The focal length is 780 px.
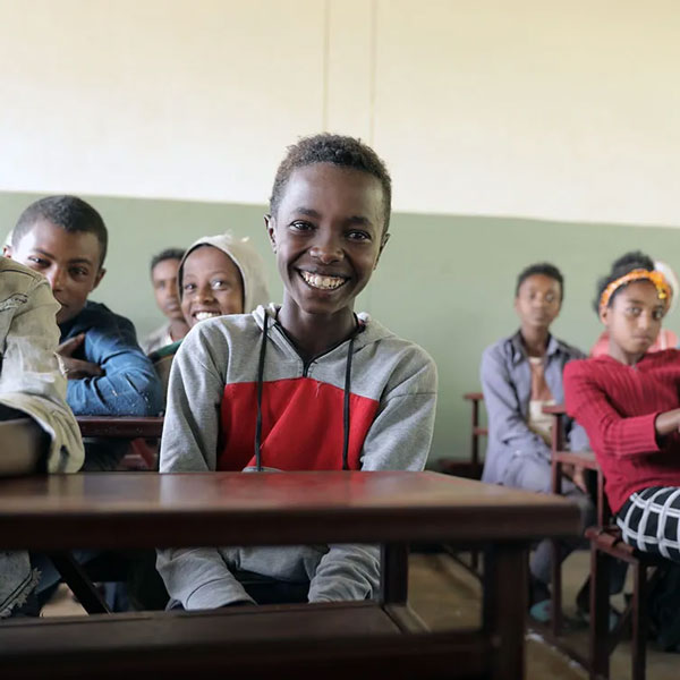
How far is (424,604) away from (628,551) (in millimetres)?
1042

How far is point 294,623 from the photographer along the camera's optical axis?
0.76 metres

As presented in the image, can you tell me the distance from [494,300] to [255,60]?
1.77m

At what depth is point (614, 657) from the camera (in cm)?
239

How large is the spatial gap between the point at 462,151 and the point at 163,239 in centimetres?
164

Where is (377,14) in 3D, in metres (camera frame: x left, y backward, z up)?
(-0.20, -4.09, 1.71)

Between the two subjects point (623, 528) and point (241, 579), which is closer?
point (241, 579)

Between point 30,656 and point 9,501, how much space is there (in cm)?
11

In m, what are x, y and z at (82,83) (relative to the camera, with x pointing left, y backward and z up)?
(1.28, -3.87, 1.27)

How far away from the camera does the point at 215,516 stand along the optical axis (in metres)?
0.52

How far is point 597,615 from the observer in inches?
86.4

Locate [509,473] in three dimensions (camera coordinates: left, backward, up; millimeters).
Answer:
(-674, -3104, -529)

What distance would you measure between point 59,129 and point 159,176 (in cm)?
53

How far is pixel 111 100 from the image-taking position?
153 inches

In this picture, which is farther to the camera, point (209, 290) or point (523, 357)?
point (523, 357)

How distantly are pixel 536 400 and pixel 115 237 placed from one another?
2140mm

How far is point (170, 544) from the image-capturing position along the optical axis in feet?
1.68

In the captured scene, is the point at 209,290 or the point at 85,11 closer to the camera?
the point at 209,290

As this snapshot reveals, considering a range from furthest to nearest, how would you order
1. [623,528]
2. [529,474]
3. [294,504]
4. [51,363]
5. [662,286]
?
[529,474]
[662,286]
[623,528]
[51,363]
[294,504]

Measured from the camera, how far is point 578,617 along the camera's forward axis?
276cm

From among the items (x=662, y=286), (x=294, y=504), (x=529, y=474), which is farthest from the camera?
(x=529, y=474)

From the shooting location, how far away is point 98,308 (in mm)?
2096

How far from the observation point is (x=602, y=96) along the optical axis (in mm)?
4332
